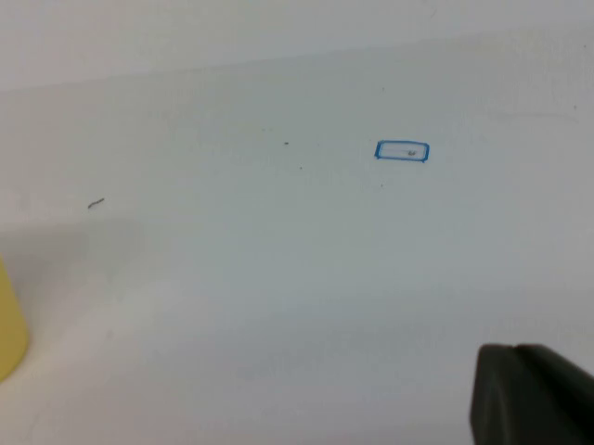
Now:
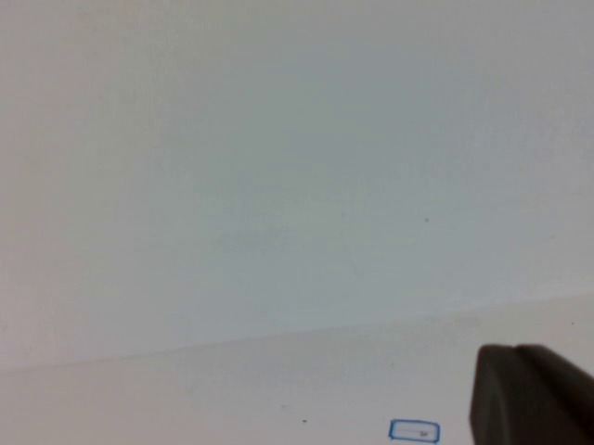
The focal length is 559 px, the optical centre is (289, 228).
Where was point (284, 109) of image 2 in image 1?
out of view
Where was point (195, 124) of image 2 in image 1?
out of view
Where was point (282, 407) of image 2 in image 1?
[263, 131]
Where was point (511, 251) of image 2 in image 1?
out of view
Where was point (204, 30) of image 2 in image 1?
out of view
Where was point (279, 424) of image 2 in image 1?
[261, 146]
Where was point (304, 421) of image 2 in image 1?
[287, 143]
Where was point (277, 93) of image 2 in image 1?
out of view
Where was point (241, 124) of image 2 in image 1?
out of view
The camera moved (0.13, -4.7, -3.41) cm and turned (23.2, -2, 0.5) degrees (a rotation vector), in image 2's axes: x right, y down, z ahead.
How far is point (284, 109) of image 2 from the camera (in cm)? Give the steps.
Match in image 1: out of view, so can't triangulate
Depth by eye ≈ 50.9 cm
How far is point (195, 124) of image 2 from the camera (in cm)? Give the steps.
Match in image 1: out of view, so can't triangulate
Depth by eye ≈ 50.7 cm
